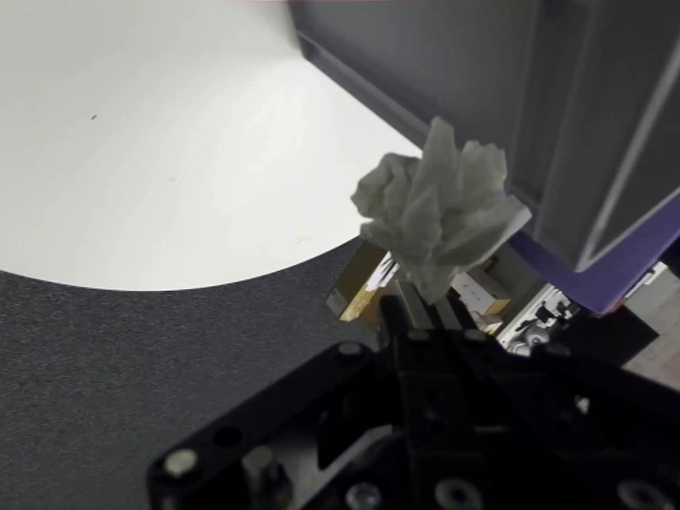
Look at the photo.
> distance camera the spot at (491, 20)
311 millimetres
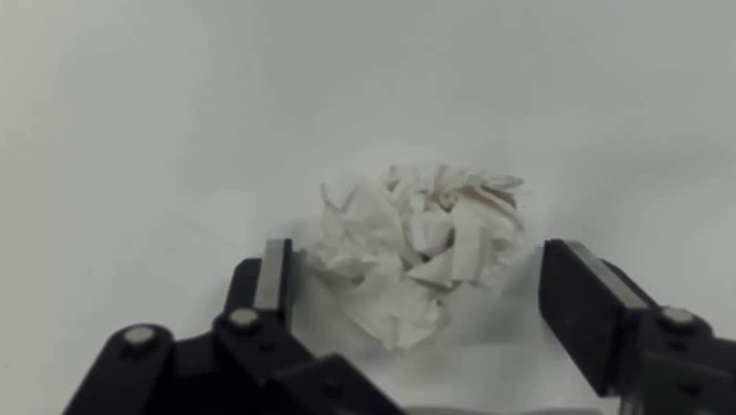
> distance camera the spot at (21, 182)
152 millimetres
